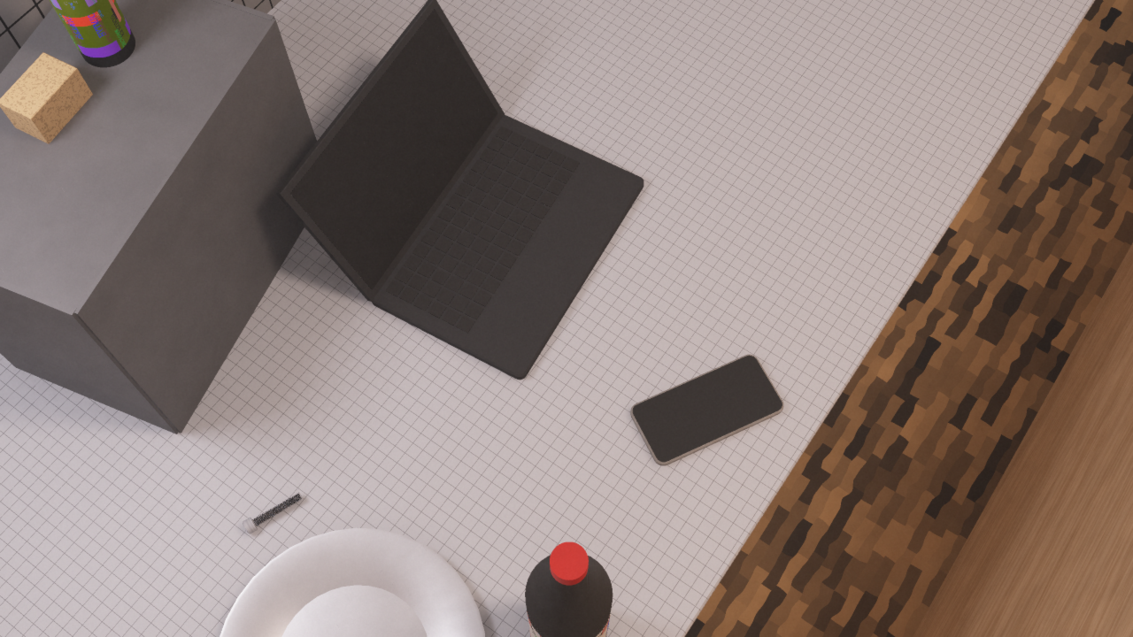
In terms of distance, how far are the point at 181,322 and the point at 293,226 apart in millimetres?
218

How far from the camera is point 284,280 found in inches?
52.30

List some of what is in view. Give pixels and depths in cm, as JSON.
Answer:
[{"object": "box", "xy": [45, 97], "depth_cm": 103.2}, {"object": "bottle", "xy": [568, 594], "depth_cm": 91.6}]

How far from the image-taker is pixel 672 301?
131.6 cm

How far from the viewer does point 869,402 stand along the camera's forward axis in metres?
1.918

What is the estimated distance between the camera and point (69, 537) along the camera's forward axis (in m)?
1.193

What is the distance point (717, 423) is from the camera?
124.0cm

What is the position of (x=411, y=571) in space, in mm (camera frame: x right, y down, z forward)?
(-159, 260, 1166)

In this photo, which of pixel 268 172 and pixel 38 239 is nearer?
pixel 38 239

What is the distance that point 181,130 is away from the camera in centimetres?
106.6

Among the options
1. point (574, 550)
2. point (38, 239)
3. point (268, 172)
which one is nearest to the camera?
point (574, 550)

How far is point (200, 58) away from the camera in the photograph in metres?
1.103

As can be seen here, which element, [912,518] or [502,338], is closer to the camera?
[502,338]

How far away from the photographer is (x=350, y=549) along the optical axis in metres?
1.175

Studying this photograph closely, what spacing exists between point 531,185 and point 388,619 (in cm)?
53.4

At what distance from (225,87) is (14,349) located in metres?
0.377

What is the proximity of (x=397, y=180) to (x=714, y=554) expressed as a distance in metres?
0.544

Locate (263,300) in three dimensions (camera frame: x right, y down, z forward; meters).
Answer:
(-0.351, -0.021, 1.317)
